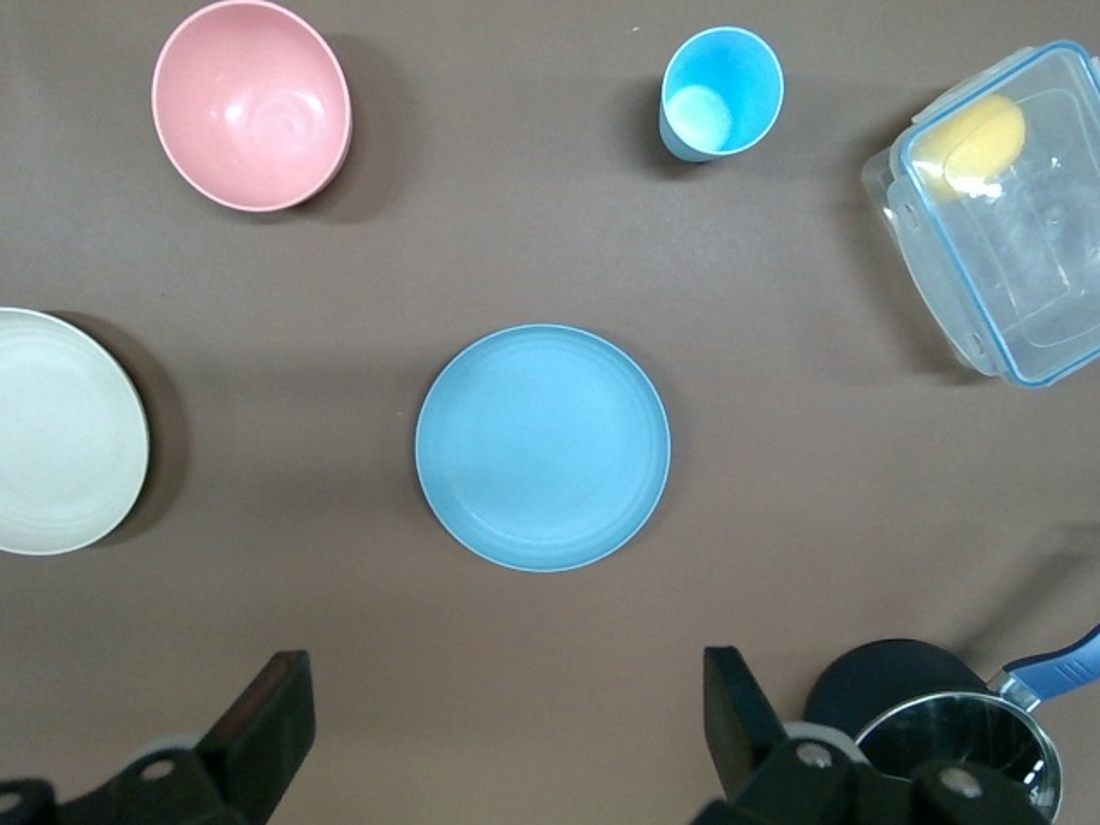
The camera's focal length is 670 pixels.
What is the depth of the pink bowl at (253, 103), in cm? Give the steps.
Actual size ≈ 13.5 cm
Edge pixels: (152, 105), (351, 105)
Apparent size = 351 - 152 = 199 px
Depth = focal length * actual size / apparent size = 670 * 13.5 / 199 = 45.5 cm
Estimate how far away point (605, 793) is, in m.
0.598
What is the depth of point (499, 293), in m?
0.523
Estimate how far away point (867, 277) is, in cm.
51.9
